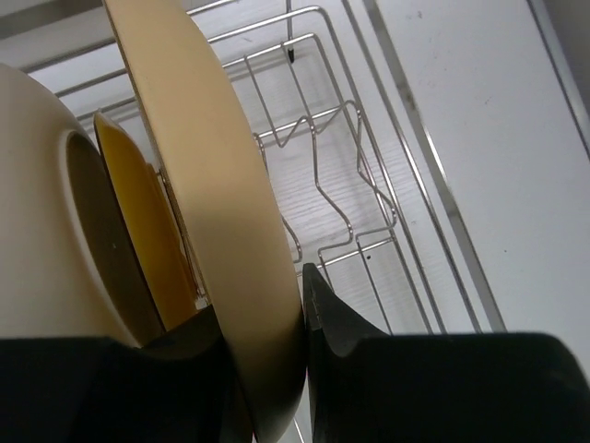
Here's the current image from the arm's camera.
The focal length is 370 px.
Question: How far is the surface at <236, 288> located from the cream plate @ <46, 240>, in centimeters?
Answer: 6.8 cm

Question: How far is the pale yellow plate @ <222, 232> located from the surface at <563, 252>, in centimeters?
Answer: 32.8 cm

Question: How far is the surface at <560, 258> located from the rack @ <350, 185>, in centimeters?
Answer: 18.6 cm

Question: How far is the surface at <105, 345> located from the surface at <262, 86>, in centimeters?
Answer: 29.7 cm

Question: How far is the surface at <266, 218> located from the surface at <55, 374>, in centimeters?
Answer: 5.7 cm

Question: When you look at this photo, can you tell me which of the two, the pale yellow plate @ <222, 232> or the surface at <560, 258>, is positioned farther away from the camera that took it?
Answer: the surface at <560, 258>

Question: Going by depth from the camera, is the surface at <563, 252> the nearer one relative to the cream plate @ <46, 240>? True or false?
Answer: false

